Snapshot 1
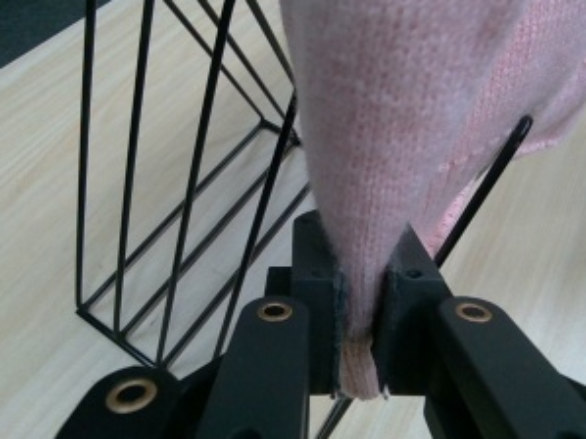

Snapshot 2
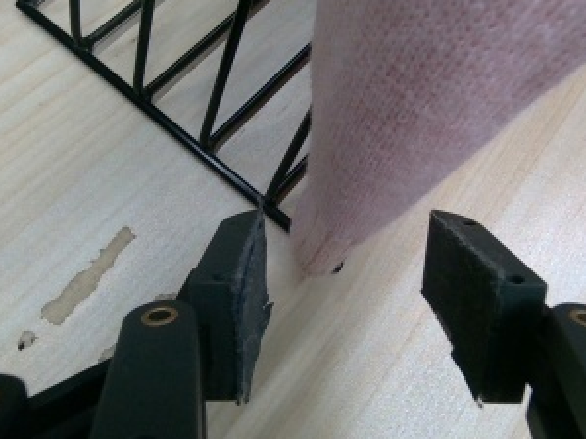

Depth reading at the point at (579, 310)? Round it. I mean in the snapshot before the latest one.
About 27 centimeters
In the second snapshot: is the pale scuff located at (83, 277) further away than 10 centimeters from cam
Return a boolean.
True
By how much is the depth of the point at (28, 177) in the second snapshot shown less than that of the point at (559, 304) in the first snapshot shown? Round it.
12 centimeters
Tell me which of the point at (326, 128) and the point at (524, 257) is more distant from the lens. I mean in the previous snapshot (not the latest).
The point at (524, 257)
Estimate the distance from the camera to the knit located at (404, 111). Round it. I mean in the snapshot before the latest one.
About 6 centimeters
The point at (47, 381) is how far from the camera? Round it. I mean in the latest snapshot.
About 14 centimeters
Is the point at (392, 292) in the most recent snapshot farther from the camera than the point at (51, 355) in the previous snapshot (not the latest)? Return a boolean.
False
